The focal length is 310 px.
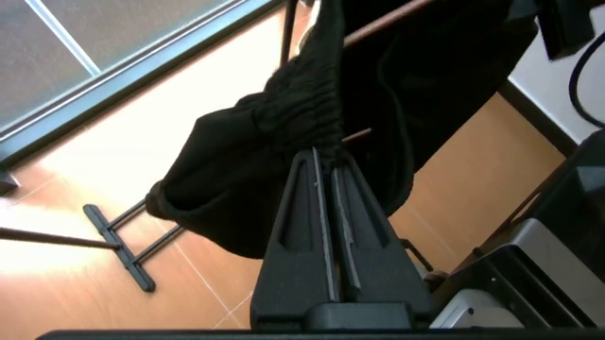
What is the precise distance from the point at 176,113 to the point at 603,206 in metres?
1.282

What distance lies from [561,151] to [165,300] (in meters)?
1.833

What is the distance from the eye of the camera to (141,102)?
1.251 meters

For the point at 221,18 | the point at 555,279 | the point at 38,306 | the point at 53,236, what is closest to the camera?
the point at 555,279

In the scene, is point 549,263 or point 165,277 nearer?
point 549,263

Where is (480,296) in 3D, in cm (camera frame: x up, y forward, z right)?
(-15.8, 37.9, 22.5)

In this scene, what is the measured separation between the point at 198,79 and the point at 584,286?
52.56 inches

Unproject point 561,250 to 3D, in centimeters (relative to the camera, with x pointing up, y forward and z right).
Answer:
(-10.3, 38.4, 33.0)

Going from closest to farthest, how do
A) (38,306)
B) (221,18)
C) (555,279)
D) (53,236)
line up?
(555,279)
(53,236)
(38,306)
(221,18)

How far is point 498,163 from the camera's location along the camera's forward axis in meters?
1.413

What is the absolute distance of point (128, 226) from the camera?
1118mm

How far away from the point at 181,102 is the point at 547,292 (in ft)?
4.202

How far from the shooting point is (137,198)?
1148mm

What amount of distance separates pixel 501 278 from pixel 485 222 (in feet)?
3.576

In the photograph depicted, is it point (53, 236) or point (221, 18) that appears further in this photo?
point (221, 18)

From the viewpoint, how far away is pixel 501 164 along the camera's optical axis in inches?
55.65

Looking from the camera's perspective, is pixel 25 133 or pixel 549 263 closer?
pixel 549 263

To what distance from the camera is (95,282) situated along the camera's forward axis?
1.057 metres

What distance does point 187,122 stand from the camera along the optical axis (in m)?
1.259

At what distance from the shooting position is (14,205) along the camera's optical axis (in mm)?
1086

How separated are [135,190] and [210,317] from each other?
0.546 metres

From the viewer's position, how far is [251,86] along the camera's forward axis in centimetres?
134.6

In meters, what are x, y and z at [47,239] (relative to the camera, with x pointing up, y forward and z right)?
(-0.165, 0.714, -0.595)
